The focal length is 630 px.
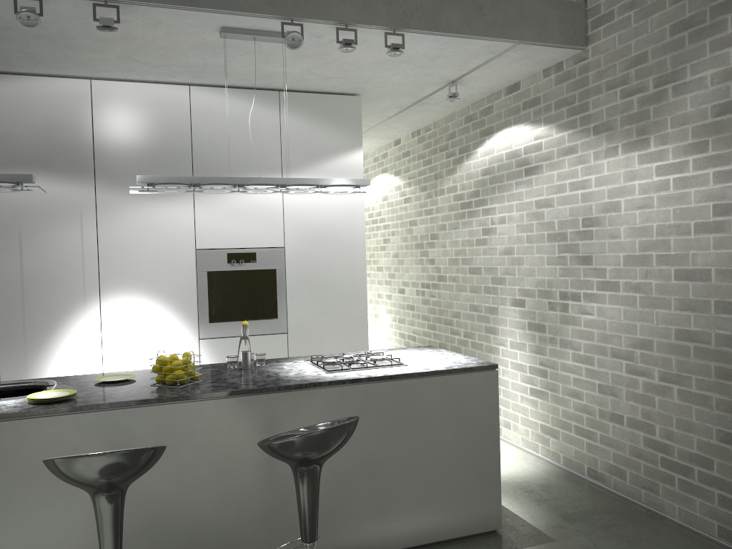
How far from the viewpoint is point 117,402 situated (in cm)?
296

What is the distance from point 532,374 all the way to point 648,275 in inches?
58.1

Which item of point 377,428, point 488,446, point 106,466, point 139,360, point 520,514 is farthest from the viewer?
point 139,360

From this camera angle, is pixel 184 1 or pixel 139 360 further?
pixel 139 360

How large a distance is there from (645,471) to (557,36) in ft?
9.43

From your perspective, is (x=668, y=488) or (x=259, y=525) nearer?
(x=259, y=525)

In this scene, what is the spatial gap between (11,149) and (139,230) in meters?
1.01

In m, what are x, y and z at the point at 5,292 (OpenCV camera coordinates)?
(-2.54, 0.13, 4.47)

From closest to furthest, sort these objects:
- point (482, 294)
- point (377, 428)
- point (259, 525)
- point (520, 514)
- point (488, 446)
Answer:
point (259, 525), point (377, 428), point (488, 446), point (520, 514), point (482, 294)

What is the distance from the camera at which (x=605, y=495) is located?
4.19m

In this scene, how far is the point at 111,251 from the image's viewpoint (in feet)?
15.4

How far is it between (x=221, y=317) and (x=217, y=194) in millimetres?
959

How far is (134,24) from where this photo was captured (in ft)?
12.0

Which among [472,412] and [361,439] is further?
[472,412]

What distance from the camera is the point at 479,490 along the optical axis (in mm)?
3627

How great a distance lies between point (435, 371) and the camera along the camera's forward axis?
352 cm

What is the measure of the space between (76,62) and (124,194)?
95 centimetres

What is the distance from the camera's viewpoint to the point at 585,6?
431 cm

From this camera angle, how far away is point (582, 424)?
4513 mm

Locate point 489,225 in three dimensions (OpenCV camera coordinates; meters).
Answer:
(1.09, -0.43, 5.59)

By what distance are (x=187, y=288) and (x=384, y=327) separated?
3612 mm

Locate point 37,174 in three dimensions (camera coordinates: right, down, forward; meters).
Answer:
(-2.35, -0.71, 4.53)

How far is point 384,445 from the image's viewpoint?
342 centimetres
